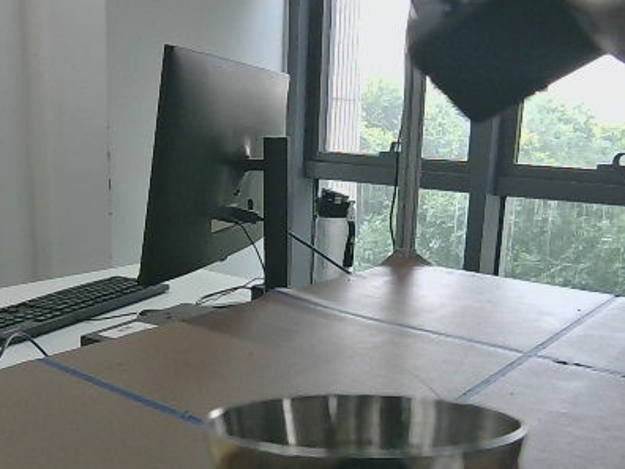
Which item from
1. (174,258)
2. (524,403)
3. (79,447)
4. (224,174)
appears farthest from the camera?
(224,174)

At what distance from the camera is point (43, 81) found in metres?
2.488

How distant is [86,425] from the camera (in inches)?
24.55

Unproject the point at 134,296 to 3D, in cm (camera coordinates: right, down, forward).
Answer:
(-34.8, 12.1, 142.5)

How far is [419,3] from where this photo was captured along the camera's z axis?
0.124 metres

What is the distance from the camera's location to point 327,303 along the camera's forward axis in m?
1.076

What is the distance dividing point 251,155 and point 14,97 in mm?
1562

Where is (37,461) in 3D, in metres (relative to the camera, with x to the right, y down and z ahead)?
(-0.214, 0.176, 0.554)

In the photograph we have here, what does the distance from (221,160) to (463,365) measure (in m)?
0.508

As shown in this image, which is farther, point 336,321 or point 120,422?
point 336,321

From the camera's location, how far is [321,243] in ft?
4.514

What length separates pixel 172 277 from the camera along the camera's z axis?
41.44 inches

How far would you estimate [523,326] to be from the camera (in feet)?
3.302

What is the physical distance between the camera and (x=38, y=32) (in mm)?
2474

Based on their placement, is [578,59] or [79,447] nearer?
[578,59]

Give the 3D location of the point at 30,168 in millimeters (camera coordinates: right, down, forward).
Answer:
(-985, -231, 2567)

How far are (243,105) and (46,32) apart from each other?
156.3cm

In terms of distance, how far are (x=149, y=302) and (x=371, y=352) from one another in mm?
703

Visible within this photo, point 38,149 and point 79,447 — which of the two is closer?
point 79,447

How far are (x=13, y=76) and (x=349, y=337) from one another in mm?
1986

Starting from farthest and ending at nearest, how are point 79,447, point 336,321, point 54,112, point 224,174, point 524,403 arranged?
point 54,112
point 224,174
point 336,321
point 524,403
point 79,447

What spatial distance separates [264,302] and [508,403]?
17.45 inches

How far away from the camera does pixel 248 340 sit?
34.84 inches
